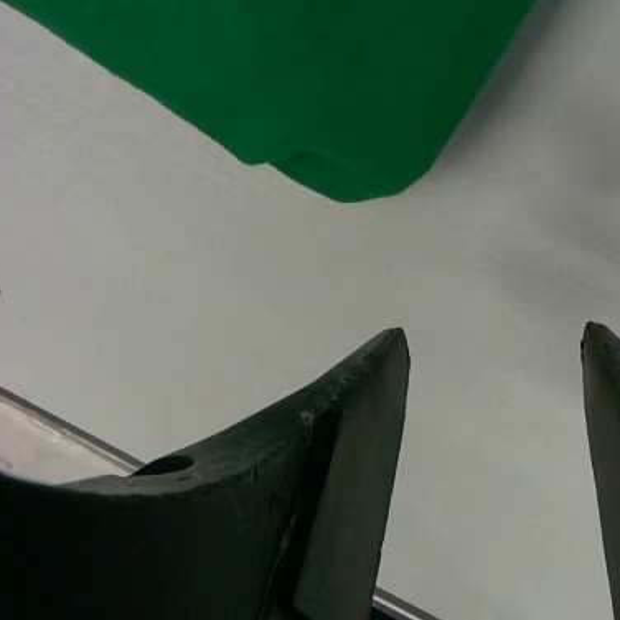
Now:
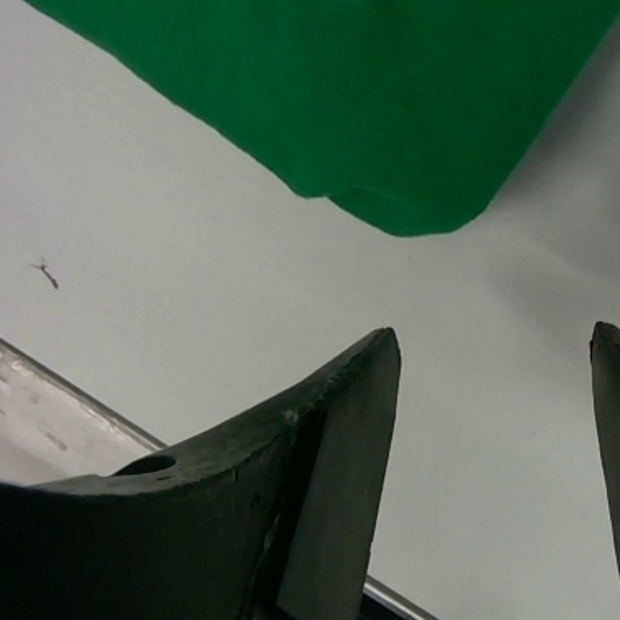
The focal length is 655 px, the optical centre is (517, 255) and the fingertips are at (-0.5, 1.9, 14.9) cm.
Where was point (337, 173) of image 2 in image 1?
[282, 137]
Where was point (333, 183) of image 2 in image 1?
[278, 148]
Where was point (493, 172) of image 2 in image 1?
[438, 129]
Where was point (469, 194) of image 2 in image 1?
[414, 153]
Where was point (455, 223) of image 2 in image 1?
[401, 184]
